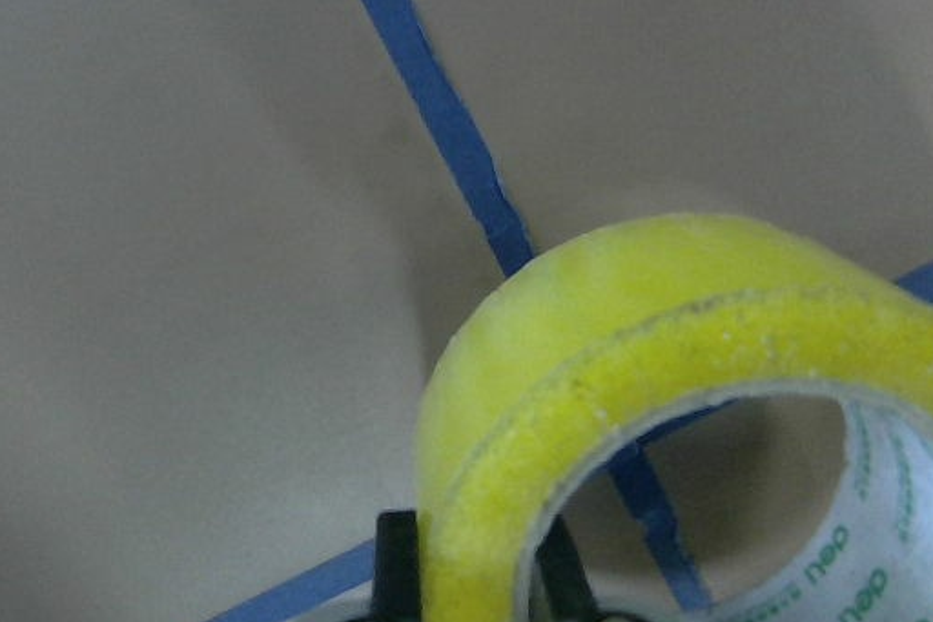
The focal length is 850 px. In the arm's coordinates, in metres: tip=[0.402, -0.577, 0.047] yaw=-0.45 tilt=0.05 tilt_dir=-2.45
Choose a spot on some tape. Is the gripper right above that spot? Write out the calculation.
Tape: at (651, 321)
Spot straight below the gripper: (469, 567)
Gap right in the image ≈ 0.025 m
Gap up in the image ≈ 0.054 m
Image right, in the arm's axes = (cos(yaw), sin(yaw)) = (cos(-0.45), sin(-0.45)) = (0.900, -0.435)
Image up, in the arm's axes = (-sin(yaw), cos(yaw)) = (0.435, 0.900)
Move = gap right * image right + gap up * image up = 0.025 * (0.900, -0.435) + 0.054 * (0.435, 0.900) = (0.046, 0.038) m
Goal = tip + move = (0.402, -0.577) + (0.046, 0.038) = (0.448, -0.539) m
Length of the move = sqrt(0.046^2 + 0.038^2) = 0.060 m
Lined up (within 0.02 m)? 0.060 >= 0.02, so no
